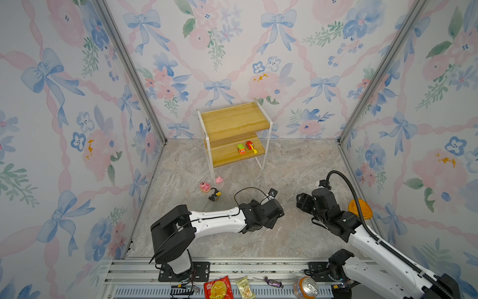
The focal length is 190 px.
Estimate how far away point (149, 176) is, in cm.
111.1
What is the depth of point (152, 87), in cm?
98.0
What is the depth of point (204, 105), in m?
1.074
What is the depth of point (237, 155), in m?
0.948
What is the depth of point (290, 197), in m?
0.978
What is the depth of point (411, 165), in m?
0.755
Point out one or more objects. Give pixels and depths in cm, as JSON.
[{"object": "pink bear donut toy", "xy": [204, 187], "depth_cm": 97.7}, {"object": "pink pig toy", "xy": [218, 180], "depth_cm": 101.5}, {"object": "black yellow shark toy", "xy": [215, 195], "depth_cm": 94.6}]
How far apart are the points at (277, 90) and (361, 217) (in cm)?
73.0
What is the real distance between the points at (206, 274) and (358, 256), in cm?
65.1
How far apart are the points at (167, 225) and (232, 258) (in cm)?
45.7
